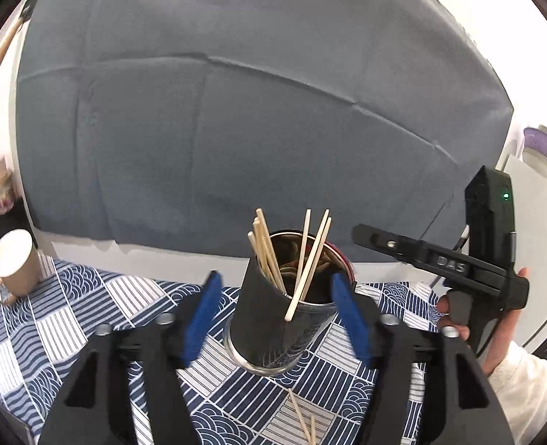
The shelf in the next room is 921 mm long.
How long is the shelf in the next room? The shelf in the next room is 921 mm long.
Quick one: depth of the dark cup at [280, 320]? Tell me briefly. Estimated at 18.2 cm.
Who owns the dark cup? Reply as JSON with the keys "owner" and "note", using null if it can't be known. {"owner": null, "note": "The photo doesn't show who owns the cup."}
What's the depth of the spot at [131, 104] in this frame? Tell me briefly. Close to 21.7 cm.
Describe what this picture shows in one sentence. A dark cup holding several thin wooden sticks stands on a blue-and-white patterned cloth, with a hand holding a black device on the right and blurry gripper fingers with blue parts in the foreground.
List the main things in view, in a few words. Dark cup, wooden sticks, patterned cloth, grey sheet, black device, hand
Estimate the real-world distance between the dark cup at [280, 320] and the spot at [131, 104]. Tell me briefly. Estimated: 30.7 cm.
